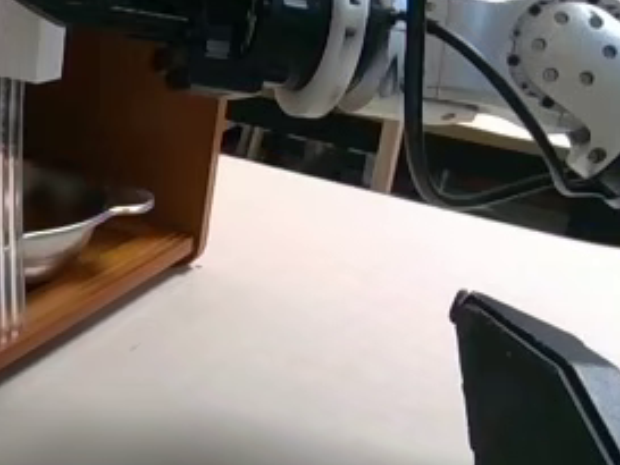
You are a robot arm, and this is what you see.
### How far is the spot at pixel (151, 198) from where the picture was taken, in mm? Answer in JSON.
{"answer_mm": 510}

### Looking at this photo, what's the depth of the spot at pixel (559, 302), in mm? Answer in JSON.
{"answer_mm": 586}

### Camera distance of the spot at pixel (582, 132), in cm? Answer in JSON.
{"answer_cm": 34.5}

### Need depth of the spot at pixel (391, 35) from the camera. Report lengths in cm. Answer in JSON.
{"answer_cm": 33.2}

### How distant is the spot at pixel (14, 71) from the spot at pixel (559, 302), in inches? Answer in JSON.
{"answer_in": 15.5}

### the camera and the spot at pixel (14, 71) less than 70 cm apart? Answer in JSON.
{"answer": true}

